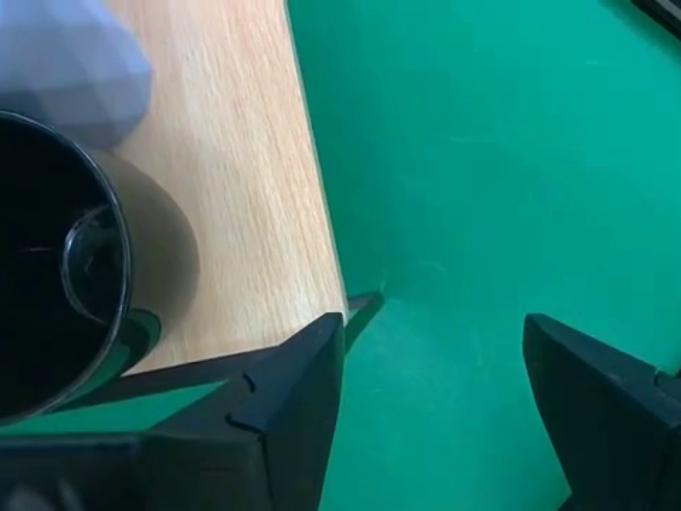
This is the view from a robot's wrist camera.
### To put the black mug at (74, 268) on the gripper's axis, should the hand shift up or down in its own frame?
It's down.

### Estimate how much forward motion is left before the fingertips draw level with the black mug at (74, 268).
Approximately 0.121 m.

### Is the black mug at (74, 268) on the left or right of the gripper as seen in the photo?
Should be left.

